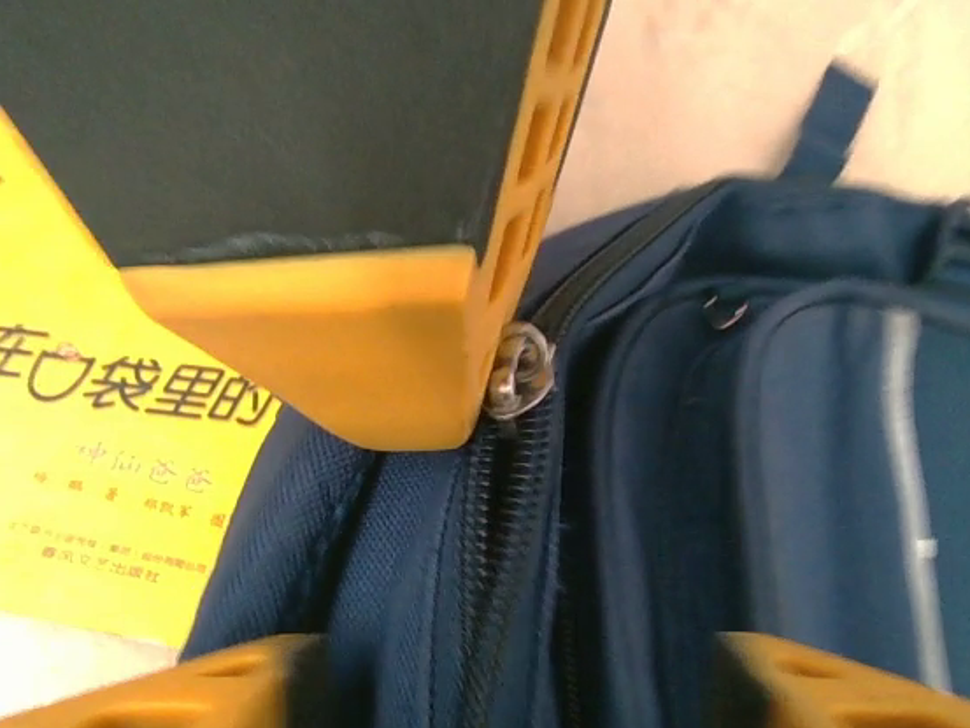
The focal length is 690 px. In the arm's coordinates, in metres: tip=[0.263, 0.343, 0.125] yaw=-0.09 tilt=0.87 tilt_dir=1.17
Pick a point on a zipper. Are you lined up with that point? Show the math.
Zipper: at (500, 527)
Going straight down, the gripper lands at: (396, 666)
Gap right in the image ≈ -0.006 m (measured parallel to the ground, though from here the point appears right of the landing spot)
Gap up in the image ≈ 0.018 m
Image right, in the arm's axes = (cos(yaw), sin(yaw)) = (cos(-0.09), sin(-0.09)) = (0.996, -0.090)
Image up, in the arm's axes = (-sin(yaw), cos(yaw)) = (0.090, 0.996)
Move = gap right × image right + gap up × image up = -0.006 × (0.996, -0.090) + 0.018 × (0.090, 0.996) = (-0.004, 0.018) m
Goal = tip + move = (0.263, 0.343) + (-0.004, 0.018) = (0.259, 0.361) m
Distance to move = √((-0.004)² + 0.018²) = 0.018 m
Lined up (within 0.02 m)? 0.018 < 0.02, so yes
